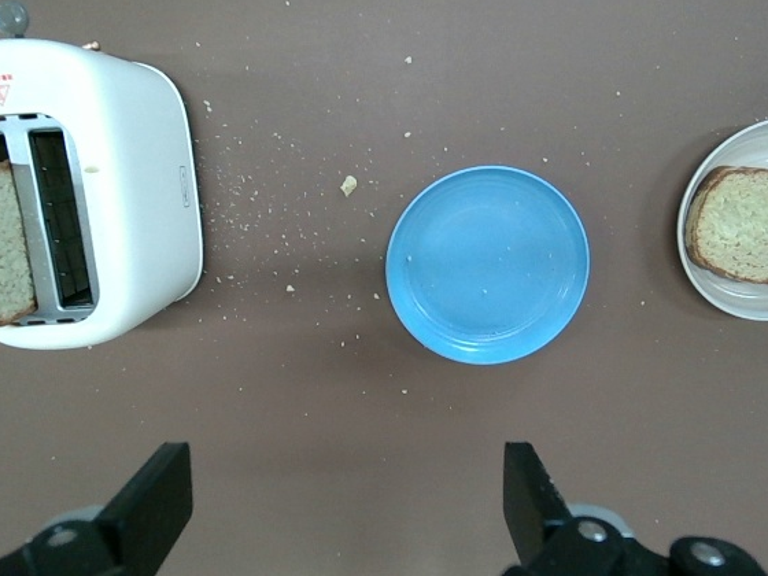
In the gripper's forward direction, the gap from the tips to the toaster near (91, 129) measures 0.21m.
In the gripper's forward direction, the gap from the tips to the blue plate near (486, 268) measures 0.37m.
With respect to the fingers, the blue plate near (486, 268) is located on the right.
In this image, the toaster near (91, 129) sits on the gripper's left.
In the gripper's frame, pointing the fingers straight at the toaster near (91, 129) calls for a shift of 0.19m to the left and 0.13m up.
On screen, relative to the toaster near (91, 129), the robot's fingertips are lower.
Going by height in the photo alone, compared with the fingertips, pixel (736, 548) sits lower.
